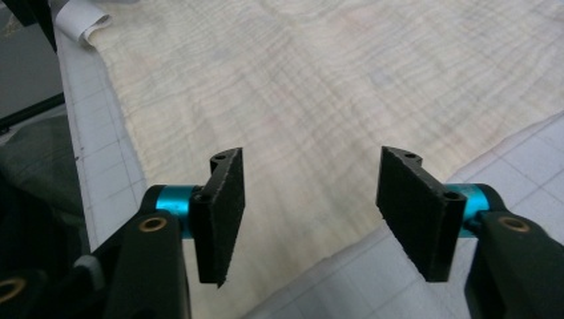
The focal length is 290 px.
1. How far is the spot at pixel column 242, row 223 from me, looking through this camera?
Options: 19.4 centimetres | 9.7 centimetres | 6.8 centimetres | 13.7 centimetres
13.7 centimetres
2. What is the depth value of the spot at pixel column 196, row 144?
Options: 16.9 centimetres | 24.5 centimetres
16.9 centimetres
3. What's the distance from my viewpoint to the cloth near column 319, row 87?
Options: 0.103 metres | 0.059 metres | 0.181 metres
0.181 metres
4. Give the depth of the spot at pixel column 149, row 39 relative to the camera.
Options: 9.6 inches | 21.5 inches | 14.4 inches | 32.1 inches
9.6 inches
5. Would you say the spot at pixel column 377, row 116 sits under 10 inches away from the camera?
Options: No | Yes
Yes
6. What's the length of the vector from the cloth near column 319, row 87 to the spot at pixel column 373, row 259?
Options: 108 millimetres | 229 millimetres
108 millimetres
